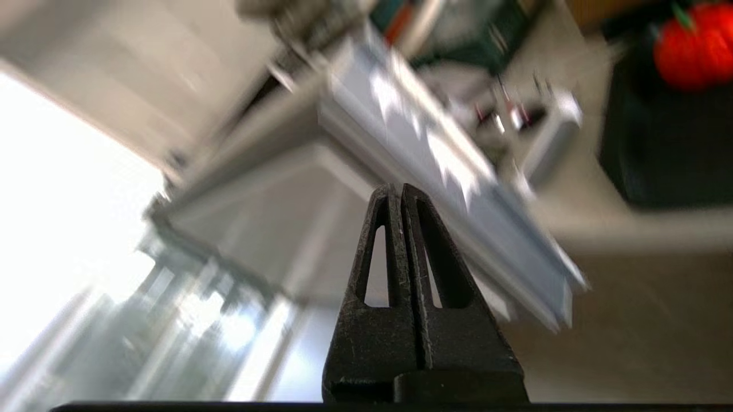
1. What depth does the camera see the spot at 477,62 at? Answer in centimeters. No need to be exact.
approx. 75 centimeters
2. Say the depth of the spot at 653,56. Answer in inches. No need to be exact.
approx. 19 inches
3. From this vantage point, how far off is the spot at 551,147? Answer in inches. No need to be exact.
approx. 20 inches
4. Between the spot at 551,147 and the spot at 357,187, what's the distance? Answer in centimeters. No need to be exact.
approx. 32 centimeters
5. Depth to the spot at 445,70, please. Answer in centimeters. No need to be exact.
approx. 82 centimeters
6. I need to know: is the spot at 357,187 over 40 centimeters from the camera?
nope
